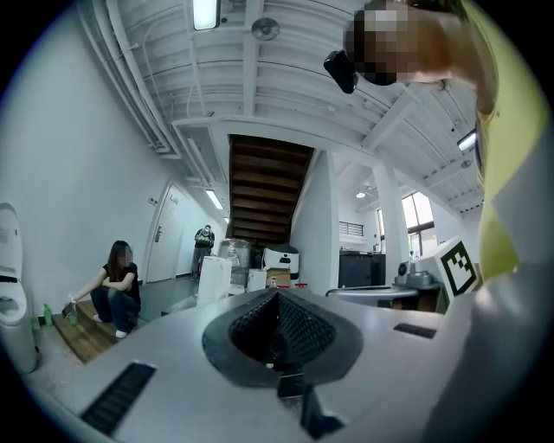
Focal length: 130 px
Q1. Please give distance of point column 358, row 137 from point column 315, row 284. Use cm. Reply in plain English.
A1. Between point column 358, row 137 and point column 315, row 284, the distance is 220.1 cm.

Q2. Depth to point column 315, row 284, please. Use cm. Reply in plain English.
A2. Measured from the camera, point column 315, row 284 is 151.4 cm away.

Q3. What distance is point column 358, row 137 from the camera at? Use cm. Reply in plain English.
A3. From the lens, point column 358, row 137 is about 157.0 cm away.

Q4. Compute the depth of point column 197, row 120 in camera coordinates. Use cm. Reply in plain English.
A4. From the lens, point column 197, row 120 is about 125.0 cm away.

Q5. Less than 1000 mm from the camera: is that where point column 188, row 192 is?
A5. No

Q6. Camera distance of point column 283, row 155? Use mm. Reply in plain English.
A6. The distance from the camera to point column 283, row 155 is 1929 mm.

